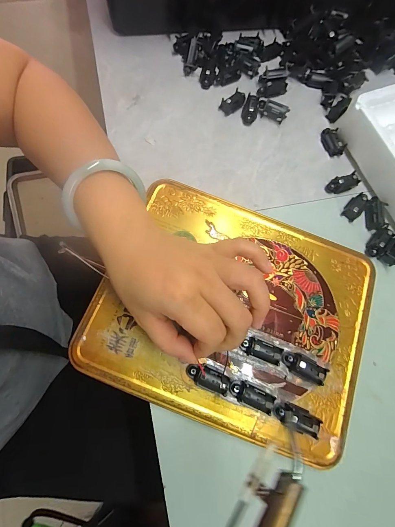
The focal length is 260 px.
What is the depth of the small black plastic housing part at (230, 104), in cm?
30.9
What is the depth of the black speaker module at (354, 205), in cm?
28.2
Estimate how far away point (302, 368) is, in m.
0.211
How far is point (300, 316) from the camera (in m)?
0.224
